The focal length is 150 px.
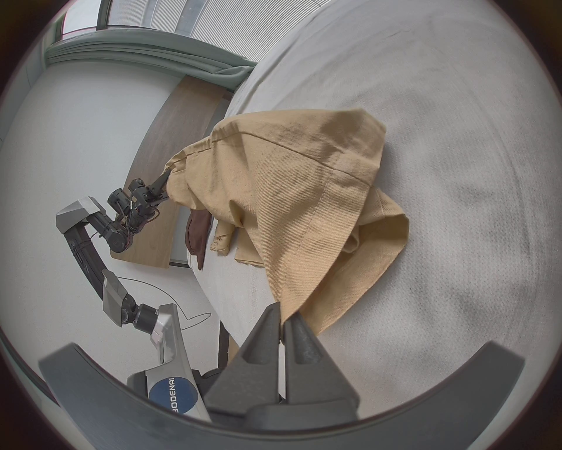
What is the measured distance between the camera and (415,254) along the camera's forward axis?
0.070 meters

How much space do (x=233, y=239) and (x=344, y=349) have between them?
0.251 metres

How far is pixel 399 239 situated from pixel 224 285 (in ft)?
1.010

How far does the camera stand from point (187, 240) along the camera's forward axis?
1.846 feet

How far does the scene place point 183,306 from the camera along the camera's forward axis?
885mm

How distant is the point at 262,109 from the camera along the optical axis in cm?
33.3

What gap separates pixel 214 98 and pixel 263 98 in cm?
102.7

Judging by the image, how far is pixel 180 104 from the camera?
80.9 centimetres

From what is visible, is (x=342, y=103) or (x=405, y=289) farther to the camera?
(x=342, y=103)

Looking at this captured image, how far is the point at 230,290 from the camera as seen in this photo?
26.2 cm

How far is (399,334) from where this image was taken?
65 millimetres

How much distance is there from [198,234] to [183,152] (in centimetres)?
29.4

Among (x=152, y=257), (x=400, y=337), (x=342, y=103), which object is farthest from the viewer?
(x=152, y=257)

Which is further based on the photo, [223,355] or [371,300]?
[223,355]

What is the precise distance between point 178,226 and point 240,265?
848 millimetres

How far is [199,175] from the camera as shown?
0.718 feet

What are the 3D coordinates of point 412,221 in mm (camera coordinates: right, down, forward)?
(82, -2, 76)

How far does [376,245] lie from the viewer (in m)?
0.089

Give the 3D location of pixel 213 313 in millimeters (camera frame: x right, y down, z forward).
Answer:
(-518, 679, 1014)

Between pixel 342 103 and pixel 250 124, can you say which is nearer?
pixel 250 124

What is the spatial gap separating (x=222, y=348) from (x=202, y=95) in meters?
2.083

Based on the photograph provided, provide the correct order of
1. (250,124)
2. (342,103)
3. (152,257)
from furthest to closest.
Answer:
(152,257), (342,103), (250,124)

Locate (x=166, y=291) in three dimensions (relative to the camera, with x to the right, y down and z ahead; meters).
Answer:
(-0.776, 0.451, 0.826)
